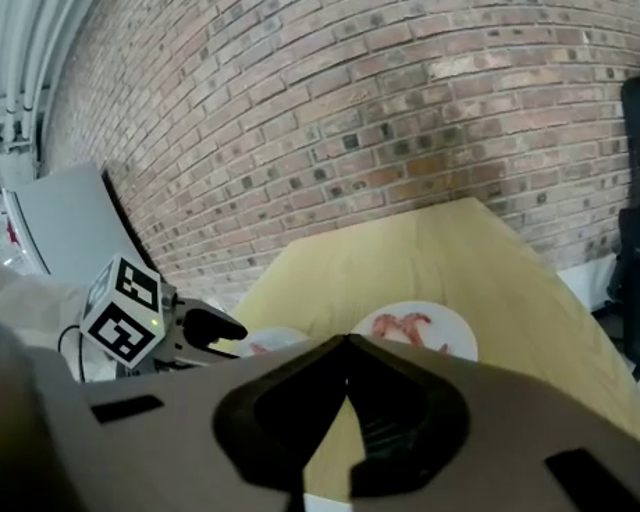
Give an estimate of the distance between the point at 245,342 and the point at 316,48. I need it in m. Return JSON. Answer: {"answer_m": 0.703}
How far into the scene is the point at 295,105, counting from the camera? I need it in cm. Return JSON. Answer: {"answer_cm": 50.5}
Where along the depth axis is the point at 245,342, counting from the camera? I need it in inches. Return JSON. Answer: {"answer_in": 13.6}
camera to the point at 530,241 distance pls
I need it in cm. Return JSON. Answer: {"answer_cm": 49.4}
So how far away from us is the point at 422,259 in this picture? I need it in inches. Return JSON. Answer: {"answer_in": 14.1}
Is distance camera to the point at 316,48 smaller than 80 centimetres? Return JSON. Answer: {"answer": true}
